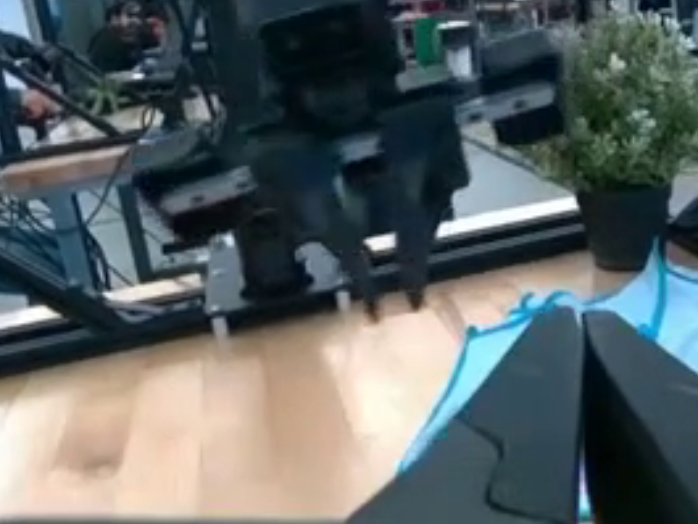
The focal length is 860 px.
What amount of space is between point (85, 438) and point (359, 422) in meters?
0.21

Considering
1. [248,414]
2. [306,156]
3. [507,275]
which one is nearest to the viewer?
[306,156]

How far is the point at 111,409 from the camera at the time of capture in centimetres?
69.3

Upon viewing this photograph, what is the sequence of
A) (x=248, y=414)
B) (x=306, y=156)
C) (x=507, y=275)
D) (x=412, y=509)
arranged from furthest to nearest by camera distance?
(x=507, y=275) → (x=248, y=414) → (x=306, y=156) → (x=412, y=509)

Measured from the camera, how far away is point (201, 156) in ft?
1.20

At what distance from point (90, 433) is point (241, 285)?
202 mm

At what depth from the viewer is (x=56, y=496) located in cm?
57.8

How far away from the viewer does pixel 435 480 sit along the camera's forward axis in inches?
2.50

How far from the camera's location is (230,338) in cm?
79.1

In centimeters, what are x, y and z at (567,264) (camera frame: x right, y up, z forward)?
(21.1, -0.2, 79.6)

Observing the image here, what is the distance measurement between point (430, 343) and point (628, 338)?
1.955 ft

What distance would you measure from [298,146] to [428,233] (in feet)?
0.22

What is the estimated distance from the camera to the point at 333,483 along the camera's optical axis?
520 mm

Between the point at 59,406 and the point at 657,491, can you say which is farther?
the point at 59,406

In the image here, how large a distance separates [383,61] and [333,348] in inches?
16.01

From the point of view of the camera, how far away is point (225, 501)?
529 millimetres

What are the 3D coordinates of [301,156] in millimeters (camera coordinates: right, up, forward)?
(-18, 44, 355)

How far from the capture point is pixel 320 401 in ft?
2.06

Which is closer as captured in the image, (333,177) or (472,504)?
(472,504)

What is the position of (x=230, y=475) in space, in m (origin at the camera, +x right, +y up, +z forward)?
(-0.071, -0.133, 0.558)

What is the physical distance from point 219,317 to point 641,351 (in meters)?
0.71

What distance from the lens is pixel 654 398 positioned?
0.08m
